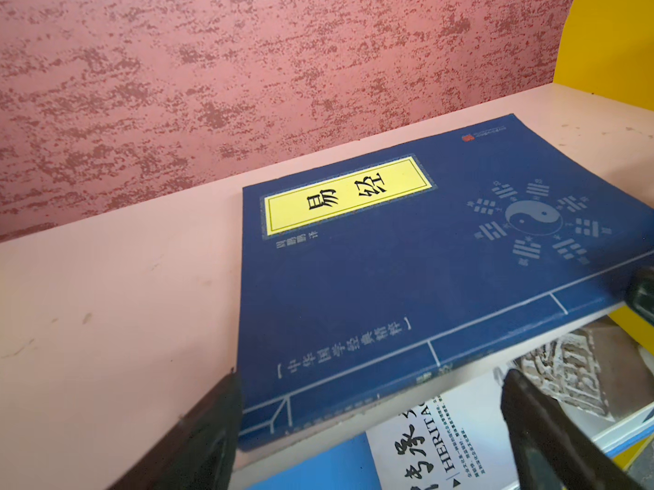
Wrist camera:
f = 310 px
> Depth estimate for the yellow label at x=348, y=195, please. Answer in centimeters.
17.5 centimeters or so.
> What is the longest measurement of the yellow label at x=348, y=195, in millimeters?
About 92 millimeters, I think.
